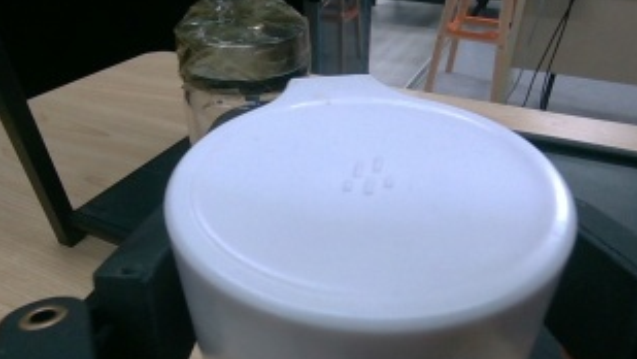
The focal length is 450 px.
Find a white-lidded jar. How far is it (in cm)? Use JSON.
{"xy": [370, 213], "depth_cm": 5.2}
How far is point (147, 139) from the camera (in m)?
0.351
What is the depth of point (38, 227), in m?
0.260
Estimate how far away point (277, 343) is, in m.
0.044
